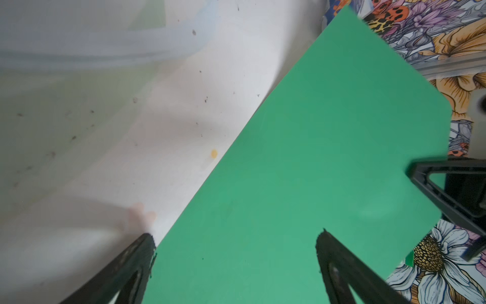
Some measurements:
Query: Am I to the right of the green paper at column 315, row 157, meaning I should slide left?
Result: No.
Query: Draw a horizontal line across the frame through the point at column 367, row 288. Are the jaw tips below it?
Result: No.
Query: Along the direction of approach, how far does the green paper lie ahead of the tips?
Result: The approach-axis offset between the TCP and the green paper is 77 mm.
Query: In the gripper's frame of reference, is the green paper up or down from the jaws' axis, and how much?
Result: In the gripper's own frame, the green paper's up/down displacement from the approach line is 7 mm up.
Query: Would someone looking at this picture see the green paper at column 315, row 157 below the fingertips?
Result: No.
